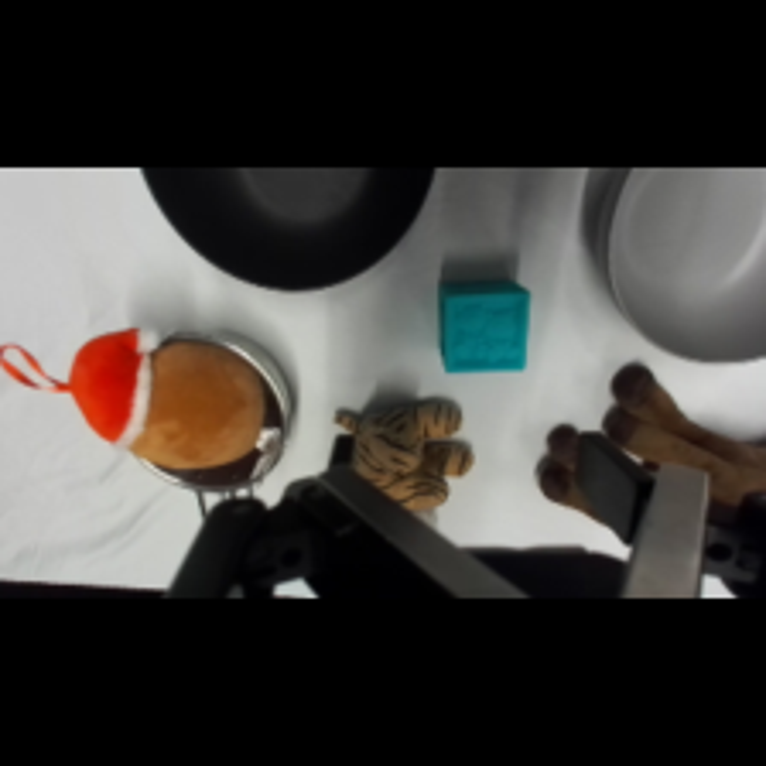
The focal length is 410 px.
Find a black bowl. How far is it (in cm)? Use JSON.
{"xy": [288, 220], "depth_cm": 30.6}
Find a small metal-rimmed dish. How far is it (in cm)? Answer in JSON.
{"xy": [271, 381], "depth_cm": 30.7}
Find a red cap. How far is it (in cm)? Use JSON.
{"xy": [104, 388], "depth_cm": 26.2}
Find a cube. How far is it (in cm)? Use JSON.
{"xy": [483, 323], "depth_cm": 28.5}
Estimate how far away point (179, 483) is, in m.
0.34
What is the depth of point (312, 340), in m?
0.34
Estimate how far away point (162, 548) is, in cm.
42.8
